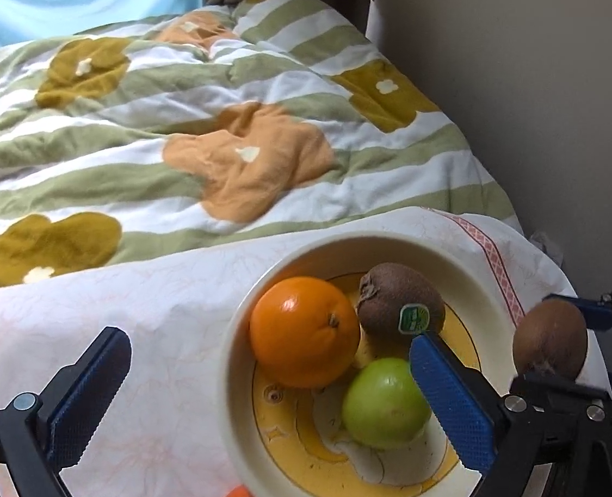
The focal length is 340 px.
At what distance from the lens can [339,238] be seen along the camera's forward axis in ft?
0.707

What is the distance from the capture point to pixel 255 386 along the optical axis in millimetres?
185

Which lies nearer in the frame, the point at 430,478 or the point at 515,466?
the point at 515,466

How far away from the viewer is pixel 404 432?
0.149 m

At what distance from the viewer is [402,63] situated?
99.4 cm

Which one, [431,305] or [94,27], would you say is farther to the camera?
[94,27]

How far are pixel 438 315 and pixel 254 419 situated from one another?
0.126 m

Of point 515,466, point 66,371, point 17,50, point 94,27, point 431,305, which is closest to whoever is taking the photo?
point 515,466

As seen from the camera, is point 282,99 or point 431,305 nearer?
point 431,305

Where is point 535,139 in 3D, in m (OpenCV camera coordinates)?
(0.559, -0.250, 0.634)

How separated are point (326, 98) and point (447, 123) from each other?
0.248 meters

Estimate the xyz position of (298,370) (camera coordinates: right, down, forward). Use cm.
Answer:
(-0.3, 6.1, 16.0)

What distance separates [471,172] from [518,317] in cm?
36.6

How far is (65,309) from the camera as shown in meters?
0.191

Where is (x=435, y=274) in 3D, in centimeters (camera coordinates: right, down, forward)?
(9.4, 1.9, 23.0)

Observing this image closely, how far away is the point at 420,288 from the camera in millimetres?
191

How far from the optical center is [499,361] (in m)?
0.200

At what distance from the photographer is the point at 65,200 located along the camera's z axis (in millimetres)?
428

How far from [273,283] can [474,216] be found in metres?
0.250

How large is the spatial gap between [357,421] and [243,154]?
0.465 metres

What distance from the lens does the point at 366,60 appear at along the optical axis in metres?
0.726

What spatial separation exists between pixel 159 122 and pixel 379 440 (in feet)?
1.943

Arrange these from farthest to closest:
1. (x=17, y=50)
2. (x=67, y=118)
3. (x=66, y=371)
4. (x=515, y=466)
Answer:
(x=17, y=50), (x=67, y=118), (x=66, y=371), (x=515, y=466)
